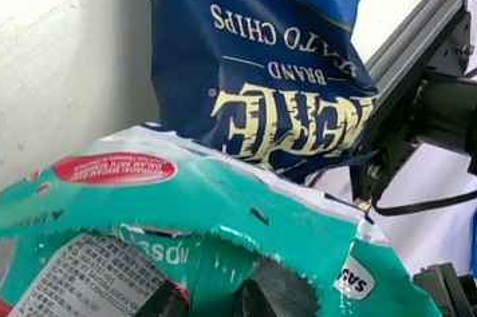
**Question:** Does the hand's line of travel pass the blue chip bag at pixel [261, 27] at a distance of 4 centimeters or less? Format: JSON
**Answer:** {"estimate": true}

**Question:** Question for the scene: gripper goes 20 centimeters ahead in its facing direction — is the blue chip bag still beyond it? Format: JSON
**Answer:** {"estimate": false}

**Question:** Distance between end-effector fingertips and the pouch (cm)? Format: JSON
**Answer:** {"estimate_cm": 3.3}

